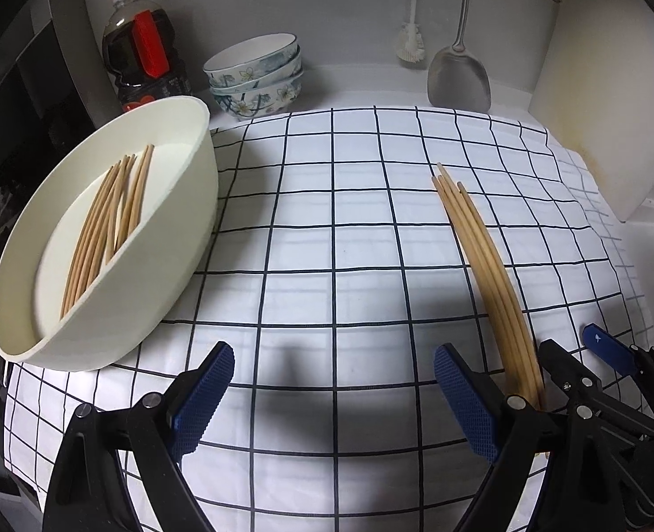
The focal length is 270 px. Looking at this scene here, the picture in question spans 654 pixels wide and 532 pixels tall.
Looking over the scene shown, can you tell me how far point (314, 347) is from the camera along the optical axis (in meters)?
0.157

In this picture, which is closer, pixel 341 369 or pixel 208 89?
pixel 341 369

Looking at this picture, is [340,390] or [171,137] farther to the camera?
[171,137]

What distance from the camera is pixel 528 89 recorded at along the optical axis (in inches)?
12.05

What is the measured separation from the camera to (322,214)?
0.695ft

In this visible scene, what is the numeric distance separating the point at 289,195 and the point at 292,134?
8.2 cm

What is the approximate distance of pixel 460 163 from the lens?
0.241m

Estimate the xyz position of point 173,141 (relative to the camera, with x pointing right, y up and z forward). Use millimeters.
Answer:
(-177, 142, 253)

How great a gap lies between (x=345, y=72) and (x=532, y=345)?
40.1cm

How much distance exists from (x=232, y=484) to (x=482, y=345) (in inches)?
6.90

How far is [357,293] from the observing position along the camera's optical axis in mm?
174

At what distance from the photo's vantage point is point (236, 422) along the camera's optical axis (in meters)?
0.133

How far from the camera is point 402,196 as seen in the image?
0.217m

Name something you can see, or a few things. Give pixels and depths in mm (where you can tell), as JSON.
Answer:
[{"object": "brush", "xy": [410, 45], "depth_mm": 273}, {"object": "dark sauce bottle", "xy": [142, 54]}, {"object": "metal spatula", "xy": [459, 81], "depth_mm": 248}, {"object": "white cutting board", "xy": [610, 98]}, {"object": "white oval bowl", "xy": [188, 223], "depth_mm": 152}]

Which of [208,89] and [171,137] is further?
[208,89]

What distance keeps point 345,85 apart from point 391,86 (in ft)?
0.226

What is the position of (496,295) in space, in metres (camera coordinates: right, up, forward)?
(0.116, -0.020, 0.160)

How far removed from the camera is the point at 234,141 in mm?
262
